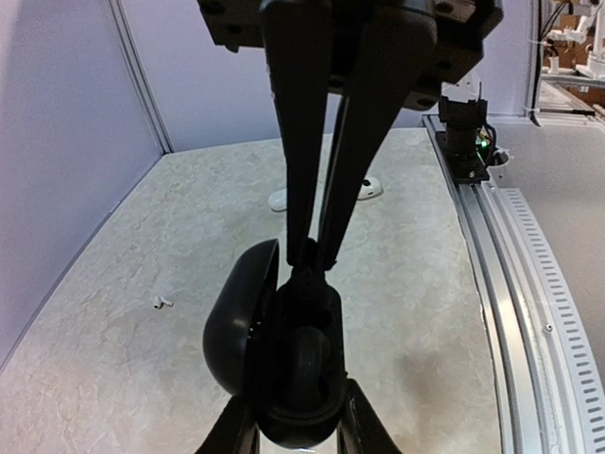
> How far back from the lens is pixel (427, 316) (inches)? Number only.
14.0
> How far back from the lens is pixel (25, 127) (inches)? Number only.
18.5
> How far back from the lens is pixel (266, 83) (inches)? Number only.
30.6
